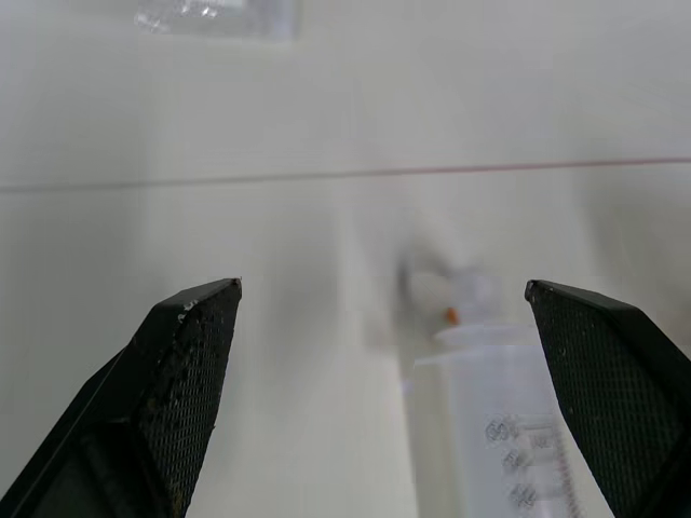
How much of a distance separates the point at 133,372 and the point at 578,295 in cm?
8.0

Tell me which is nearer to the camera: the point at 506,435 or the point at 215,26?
the point at 506,435

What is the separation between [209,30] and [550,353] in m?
0.247

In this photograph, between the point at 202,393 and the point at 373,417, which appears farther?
the point at 373,417

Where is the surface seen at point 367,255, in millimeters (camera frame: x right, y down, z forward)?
(10, -3, 195)

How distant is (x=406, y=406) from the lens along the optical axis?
169mm

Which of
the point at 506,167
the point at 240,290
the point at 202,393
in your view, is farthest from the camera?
the point at 506,167

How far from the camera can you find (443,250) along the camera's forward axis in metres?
0.198

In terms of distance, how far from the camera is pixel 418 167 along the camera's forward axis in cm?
21.7

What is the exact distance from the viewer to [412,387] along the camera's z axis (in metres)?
0.172

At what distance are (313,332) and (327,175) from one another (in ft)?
0.263

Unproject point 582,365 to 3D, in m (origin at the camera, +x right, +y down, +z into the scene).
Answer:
(0.045, 0.019, 0.079)

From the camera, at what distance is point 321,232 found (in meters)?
0.198

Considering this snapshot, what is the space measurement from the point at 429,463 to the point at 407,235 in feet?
0.319

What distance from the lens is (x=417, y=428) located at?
166mm

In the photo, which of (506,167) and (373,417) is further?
(506,167)

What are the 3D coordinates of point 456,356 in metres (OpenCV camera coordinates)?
(0.046, 0.040, 0.178)

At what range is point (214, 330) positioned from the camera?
0.278ft

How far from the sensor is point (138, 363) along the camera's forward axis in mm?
62

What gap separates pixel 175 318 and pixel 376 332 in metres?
0.119

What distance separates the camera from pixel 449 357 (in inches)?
6.99

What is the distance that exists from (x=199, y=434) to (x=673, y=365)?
0.076 m

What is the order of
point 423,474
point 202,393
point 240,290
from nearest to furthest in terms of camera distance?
point 202,393 < point 240,290 < point 423,474
